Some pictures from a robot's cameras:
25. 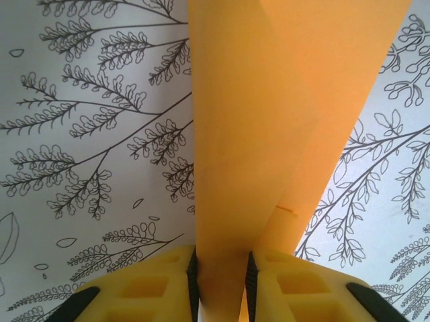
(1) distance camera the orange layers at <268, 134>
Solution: The orange layers at <268, 134> sit about 8.2 centimeters away.
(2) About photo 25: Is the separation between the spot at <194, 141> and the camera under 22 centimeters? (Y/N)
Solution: Y
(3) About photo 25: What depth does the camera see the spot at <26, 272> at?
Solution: Looks like 9.4 centimeters.
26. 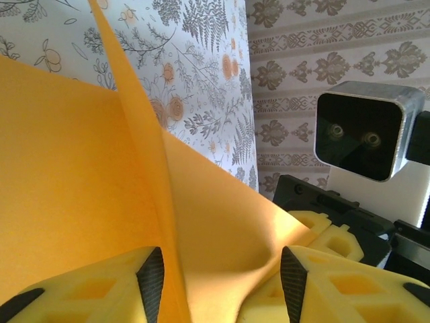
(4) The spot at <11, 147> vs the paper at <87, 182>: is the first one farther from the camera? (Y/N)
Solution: N
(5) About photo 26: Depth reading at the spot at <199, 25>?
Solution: Somewhere near 34.0 centimeters.
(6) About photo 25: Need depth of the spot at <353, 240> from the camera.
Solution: Depth: 10.5 centimeters.
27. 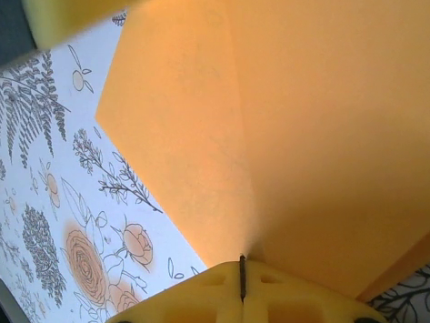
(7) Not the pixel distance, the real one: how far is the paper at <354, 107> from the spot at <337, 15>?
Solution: It's about 1.7 centimeters.
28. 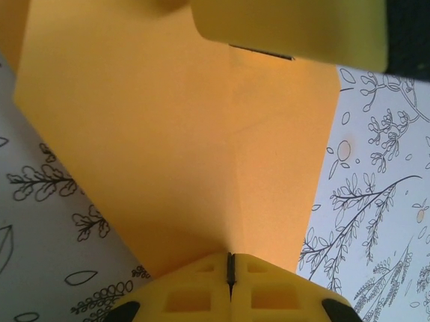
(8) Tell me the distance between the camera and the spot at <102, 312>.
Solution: That's 7.7 centimeters.
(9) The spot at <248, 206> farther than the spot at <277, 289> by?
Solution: I'd say 2.6 centimeters.
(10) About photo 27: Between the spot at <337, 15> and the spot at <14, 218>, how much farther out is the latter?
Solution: by 18.7 centimeters
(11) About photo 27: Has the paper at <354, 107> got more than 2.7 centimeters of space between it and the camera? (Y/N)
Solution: Y
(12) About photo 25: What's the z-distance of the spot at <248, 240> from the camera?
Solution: The spot at <248, 240> sits about 8.8 centimeters away.
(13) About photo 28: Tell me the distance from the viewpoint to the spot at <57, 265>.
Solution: Its depth is about 7.0 centimeters.
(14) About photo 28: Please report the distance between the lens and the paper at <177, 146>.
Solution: I'd estimate 7.9 centimeters.
